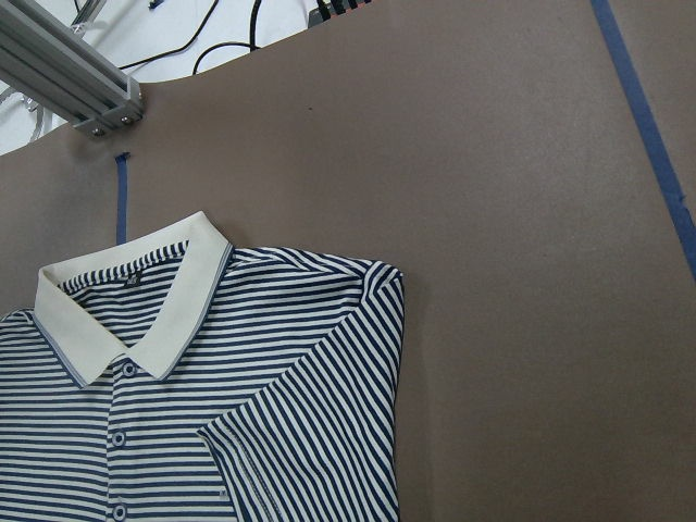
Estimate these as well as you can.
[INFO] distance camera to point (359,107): 0.38 metres
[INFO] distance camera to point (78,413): 0.39 metres
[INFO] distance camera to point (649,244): 0.29 metres
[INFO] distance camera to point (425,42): 0.38 metres
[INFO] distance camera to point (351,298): 0.33 metres
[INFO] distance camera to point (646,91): 0.31 metres
